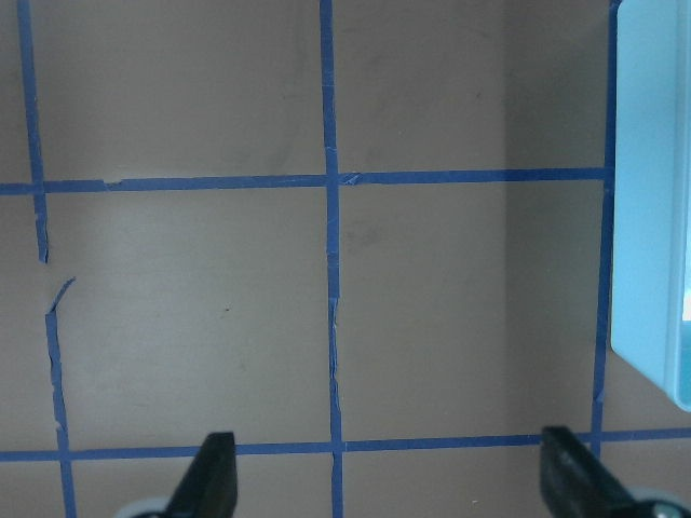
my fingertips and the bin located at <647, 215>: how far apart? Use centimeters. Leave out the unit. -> 32.1
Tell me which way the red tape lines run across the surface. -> The tape lines are blue, not red, and they run both across and up and down in a grid.
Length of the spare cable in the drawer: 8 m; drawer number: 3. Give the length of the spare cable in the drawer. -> 8 m
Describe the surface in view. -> a flat, plain greyish-brown surface
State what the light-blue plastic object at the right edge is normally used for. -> It looks like a bin or tray, which is normally used for holding or storing things.
